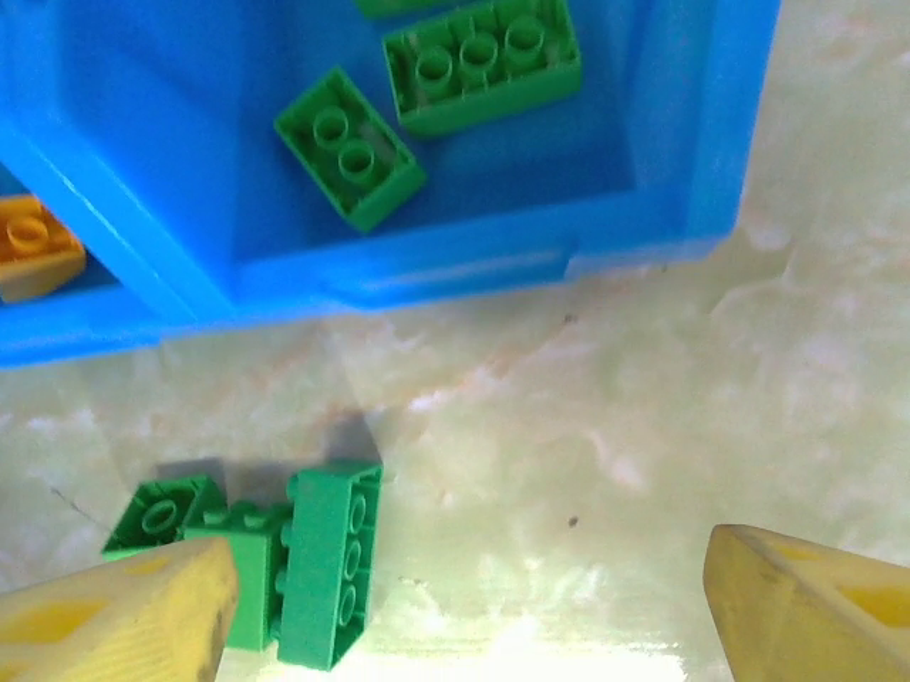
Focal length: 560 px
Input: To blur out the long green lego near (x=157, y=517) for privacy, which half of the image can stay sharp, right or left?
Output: Right.
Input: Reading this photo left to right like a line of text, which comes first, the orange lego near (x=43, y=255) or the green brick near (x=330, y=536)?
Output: The orange lego.
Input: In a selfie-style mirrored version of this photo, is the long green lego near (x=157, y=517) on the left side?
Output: No.
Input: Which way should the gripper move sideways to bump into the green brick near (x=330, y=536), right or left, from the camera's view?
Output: Left.
